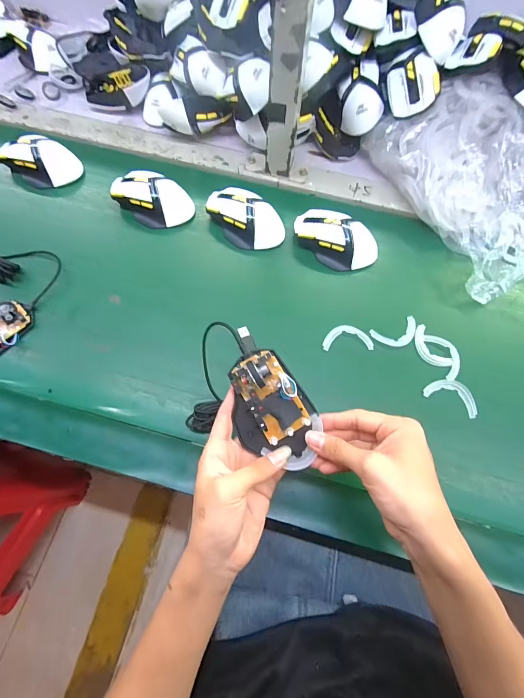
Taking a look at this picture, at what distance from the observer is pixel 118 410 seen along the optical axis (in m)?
0.376

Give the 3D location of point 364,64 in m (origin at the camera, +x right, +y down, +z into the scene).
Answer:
(0.149, -0.413, 0.475)

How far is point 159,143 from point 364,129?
324 millimetres

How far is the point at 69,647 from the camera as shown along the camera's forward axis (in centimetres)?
85.2

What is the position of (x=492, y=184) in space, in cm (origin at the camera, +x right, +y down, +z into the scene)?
(31.9, -22.9, 45.5)

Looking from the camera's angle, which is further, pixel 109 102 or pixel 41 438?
pixel 109 102

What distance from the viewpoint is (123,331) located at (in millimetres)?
433

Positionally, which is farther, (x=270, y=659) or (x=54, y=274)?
(x=54, y=274)

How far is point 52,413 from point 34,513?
670 mm

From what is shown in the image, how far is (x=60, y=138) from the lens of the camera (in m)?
0.515

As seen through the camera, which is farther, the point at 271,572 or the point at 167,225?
the point at 167,225

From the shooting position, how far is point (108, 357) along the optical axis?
0.415 m

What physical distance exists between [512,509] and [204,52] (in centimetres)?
71.1

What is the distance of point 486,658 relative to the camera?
0.251 m

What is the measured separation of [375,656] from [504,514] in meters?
0.196

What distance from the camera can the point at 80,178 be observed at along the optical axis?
1.652ft

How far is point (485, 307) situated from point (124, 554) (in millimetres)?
1080

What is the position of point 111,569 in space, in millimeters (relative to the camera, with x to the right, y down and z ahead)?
(-427, 626, 930)

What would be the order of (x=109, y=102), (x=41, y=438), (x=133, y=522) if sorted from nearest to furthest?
(x=41, y=438) < (x=109, y=102) < (x=133, y=522)

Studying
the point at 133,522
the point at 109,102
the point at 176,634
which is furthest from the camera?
the point at 133,522

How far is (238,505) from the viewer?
0.879 feet

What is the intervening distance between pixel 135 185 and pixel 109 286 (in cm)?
14.6

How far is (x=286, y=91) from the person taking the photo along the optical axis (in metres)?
0.398
